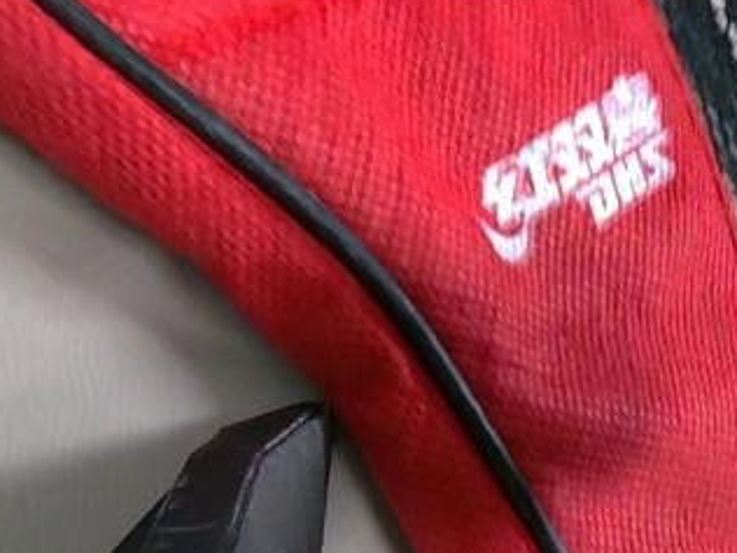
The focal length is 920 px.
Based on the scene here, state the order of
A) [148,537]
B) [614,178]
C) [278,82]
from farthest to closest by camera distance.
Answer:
1. [614,178]
2. [278,82]
3. [148,537]

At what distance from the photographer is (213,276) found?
0.098 m

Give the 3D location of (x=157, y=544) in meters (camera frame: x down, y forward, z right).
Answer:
(0.021, 0.074, -0.016)

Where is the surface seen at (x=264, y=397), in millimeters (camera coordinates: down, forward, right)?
(13, 102, -11)

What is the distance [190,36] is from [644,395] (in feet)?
0.231

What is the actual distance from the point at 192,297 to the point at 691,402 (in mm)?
69

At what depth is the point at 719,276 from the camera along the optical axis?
0.137 meters

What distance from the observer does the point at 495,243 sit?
107mm

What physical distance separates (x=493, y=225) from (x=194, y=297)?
0.115ft

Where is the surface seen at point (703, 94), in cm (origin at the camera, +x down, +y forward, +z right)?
(-3.1, 15.1, 5.6)

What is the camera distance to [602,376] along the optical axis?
113 millimetres

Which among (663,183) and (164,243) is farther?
(663,183)

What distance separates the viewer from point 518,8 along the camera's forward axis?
0.122m

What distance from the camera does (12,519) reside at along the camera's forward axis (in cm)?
9.0

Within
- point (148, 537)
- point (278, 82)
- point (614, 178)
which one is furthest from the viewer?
point (614, 178)

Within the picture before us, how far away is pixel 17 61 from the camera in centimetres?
8.8

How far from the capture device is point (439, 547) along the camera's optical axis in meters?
0.104

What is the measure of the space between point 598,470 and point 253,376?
0.044m

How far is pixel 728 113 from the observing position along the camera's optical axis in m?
0.155

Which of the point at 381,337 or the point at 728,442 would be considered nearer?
the point at 381,337

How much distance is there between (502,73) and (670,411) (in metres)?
0.050

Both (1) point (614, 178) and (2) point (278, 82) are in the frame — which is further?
(1) point (614, 178)

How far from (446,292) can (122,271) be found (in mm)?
34
